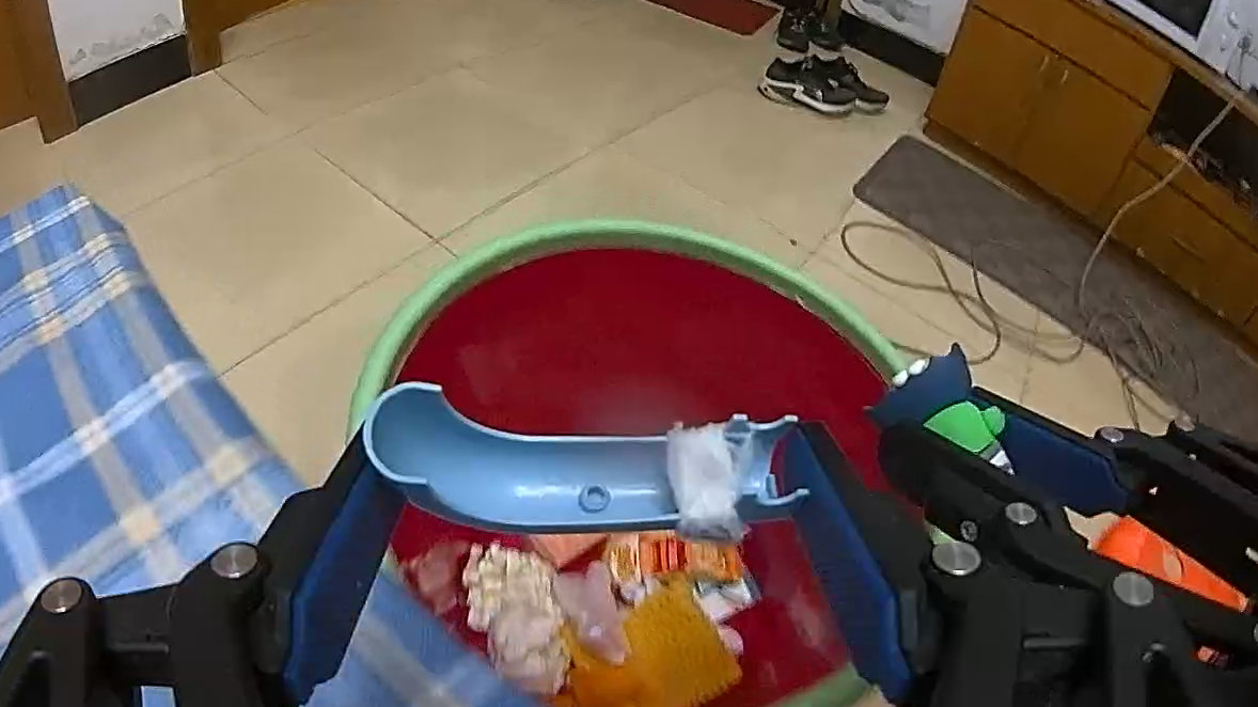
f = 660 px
What width must the gripper clear to close on the crumpled white wrapper seen at (703,477)?
12 mm
From the camera's point of view, which is nearer: the light blue curved dustpan seen at (522,460) or the wooden cabinet seen at (1142,115)?
the light blue curved dustpan
what is distance of the crumpled white wrapper seen at (703,477) to the camera
111 mm
